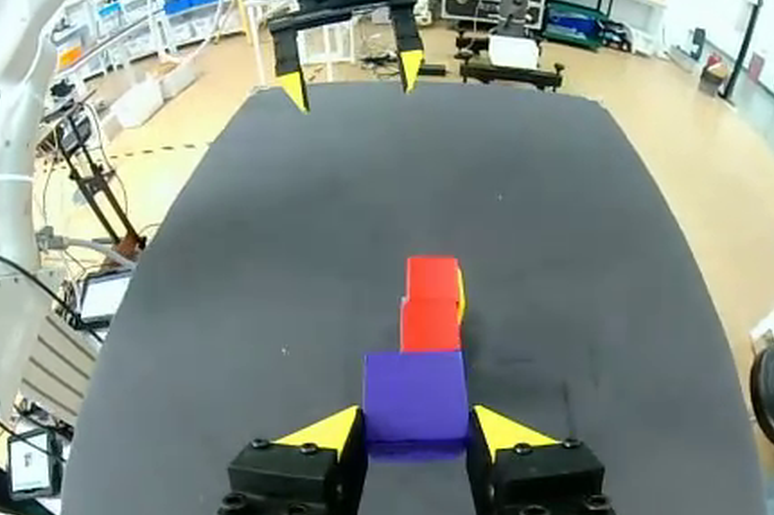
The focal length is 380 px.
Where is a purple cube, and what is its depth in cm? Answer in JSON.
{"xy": [415, 404], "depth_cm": 10.1}
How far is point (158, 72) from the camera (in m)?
2.155
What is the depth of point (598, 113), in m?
0.595
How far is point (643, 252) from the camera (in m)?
0.394
